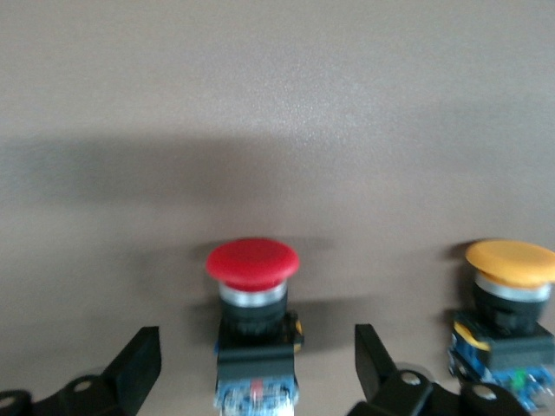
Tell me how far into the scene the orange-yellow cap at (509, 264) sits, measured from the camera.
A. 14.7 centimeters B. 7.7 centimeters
A. 14.7 centimeters
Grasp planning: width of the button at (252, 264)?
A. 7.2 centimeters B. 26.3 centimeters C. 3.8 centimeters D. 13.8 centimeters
C. 3.8 centimeters
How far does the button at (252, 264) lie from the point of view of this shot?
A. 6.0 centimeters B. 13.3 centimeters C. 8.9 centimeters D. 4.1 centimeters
B. 13.3 centimeters
